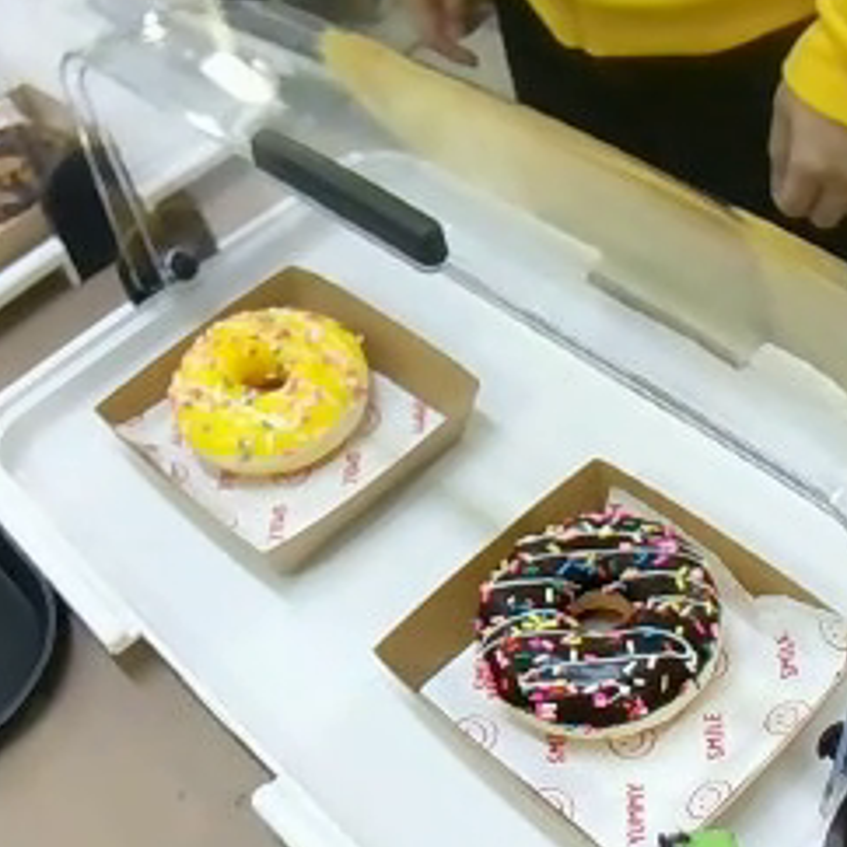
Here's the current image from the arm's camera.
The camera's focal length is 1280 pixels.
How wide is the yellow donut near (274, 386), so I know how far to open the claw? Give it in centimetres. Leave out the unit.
9.1
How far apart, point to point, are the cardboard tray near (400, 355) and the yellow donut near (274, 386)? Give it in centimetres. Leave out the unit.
6.1
